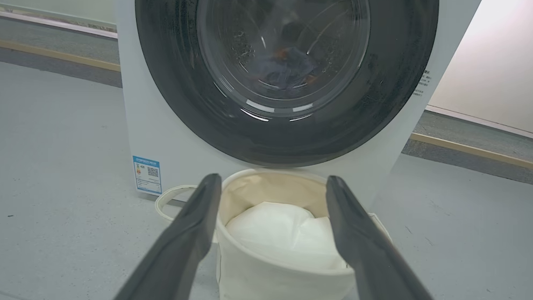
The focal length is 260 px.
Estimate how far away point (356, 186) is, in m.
0.606
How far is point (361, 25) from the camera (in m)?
0.432
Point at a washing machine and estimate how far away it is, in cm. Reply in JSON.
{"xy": [236, 106], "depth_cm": 51.8}
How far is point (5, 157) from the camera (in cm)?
71.6
